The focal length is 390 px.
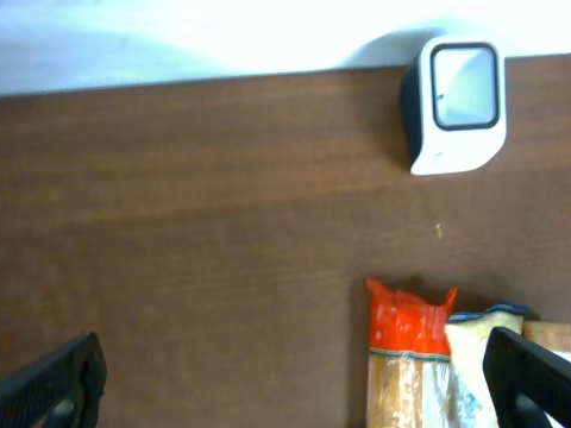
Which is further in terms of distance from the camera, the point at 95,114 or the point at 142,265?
the point at 95,114

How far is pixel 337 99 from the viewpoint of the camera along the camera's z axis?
453 millimetres

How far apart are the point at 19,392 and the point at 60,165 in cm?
39.5

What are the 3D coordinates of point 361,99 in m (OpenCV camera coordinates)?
(0.090, -0.136, 0.455)

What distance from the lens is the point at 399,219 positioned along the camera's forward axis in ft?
1.38

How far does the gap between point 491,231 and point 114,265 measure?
405 millimetres

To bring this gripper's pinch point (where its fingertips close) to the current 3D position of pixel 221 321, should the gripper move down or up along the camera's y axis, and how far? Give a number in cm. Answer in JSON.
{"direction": "down", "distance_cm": 7.2}

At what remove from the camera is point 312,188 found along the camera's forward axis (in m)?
0.42

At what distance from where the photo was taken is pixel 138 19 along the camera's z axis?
0.36m

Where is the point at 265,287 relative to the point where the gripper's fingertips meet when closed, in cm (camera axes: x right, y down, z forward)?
(-2.2, 4.0, 29.8)

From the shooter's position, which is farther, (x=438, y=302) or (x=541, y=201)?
(x=541, y=201)

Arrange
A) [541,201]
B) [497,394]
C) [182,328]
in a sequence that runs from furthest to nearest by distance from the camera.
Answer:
[541,201] → [182,328] → [497,394]

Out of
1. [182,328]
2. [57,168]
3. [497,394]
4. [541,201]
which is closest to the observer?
[497,394]

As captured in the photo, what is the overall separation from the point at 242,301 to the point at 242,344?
0.135 ft

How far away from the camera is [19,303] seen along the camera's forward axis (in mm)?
374

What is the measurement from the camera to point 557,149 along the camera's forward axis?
45.9cm

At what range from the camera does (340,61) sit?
1.473 ft

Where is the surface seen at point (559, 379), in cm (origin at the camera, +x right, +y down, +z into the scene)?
(4.9, 3.0, 6.7)

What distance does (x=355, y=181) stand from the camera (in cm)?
42.9

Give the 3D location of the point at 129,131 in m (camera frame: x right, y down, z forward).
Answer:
(-0.170, -0.090, 0.425)

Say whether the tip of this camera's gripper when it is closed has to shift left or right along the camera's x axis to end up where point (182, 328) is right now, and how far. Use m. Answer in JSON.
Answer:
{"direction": "left", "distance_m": 0.102}

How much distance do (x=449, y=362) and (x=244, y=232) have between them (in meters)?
0.23

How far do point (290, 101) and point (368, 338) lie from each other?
0.27m

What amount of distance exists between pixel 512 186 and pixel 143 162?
419mm

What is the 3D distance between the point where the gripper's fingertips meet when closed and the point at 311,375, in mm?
307

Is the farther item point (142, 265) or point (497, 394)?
point (142, 265)

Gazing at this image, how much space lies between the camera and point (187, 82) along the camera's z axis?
444 millimetres
